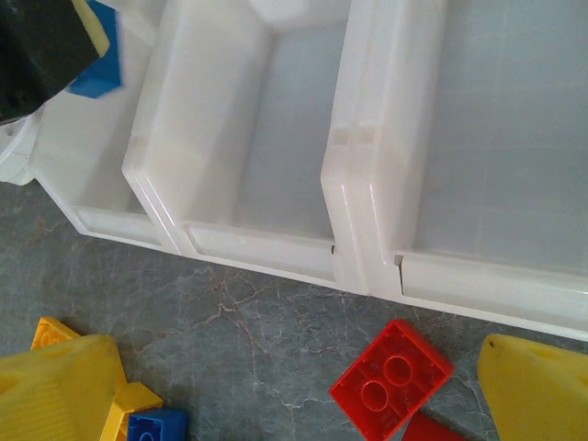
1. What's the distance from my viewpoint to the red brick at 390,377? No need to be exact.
About 0.16m
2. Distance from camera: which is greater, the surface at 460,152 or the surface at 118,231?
The surface at 118,231
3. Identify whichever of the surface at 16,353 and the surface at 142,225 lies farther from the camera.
The surface at 16,353
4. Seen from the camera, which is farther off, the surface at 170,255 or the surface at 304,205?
The surface at 170,255
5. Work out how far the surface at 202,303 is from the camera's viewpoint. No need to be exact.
About 0.25m
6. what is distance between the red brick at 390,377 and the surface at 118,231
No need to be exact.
About 0.20m
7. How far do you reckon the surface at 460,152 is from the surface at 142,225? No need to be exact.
About 0.19m
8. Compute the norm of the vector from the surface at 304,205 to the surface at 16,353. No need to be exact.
About 0.34m
